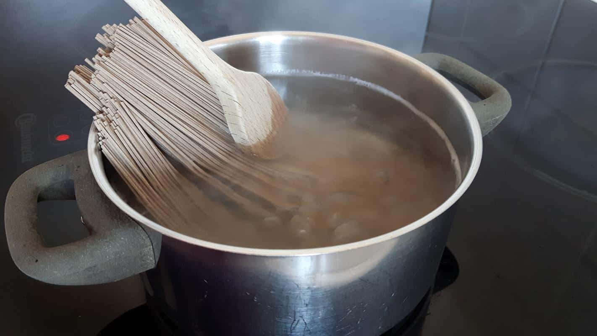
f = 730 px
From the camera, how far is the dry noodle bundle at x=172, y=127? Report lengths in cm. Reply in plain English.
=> Measured from the camera, the dry noodle bundle at x=172, y=127 is 40.3 cm away.
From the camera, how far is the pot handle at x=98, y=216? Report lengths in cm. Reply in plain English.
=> Measured from the camera, the pot handle at x=98, y=216 is 34.2 cm away.
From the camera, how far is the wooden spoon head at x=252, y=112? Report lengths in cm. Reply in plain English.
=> Measured from the camera, the wooden spoon head at x=252, y=112 is 42.3 cm away.
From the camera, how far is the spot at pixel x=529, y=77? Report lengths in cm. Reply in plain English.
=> Measured from the camera, the spot at pixel x=529, y=77 is 53.0 cm away.
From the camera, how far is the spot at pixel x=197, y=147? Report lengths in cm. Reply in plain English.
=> Measured from the camera, the spot at pixel x=197, y=147 is 41.3 cm away.
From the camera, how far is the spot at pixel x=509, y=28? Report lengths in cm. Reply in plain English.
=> Measured from the camera, the spot at pixel x=509, y=28 is 55.0 cm away.
